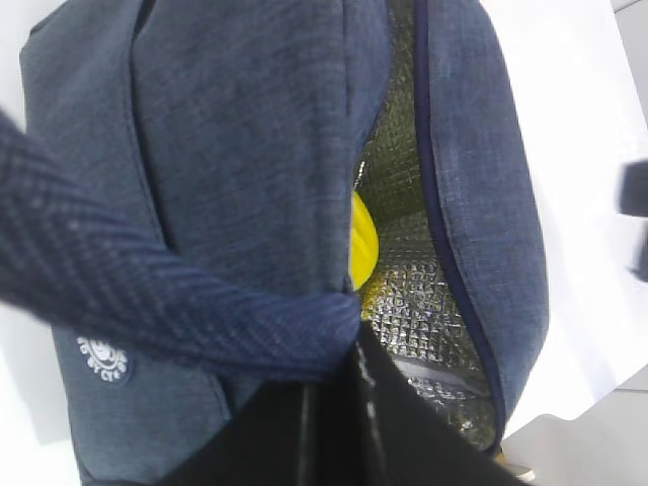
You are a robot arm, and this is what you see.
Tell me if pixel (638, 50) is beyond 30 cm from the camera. Yes.
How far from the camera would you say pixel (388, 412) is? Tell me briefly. Relative to the camera, pixel (388, 412) sits at a depth of 8.4 cm.
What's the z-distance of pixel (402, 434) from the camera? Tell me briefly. The distance from the camera to pixel (402, 434) is 7.8 cm.
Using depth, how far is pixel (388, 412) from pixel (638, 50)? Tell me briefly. The segment joining pixel (388, 412) and pixel (638, 50) has a length of 77.5 cm.
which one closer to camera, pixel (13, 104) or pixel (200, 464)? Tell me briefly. In the comparison between pixel (13, 104) and pixel (200, 464), the closer to the camera is pixel (200, 464).
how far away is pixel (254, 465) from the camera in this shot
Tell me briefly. The depth of pixel (254, 465) is 6.9 cm.
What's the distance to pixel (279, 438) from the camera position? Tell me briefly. The z-distance from the camera to pixel (279, 438) is 7.6 cm.
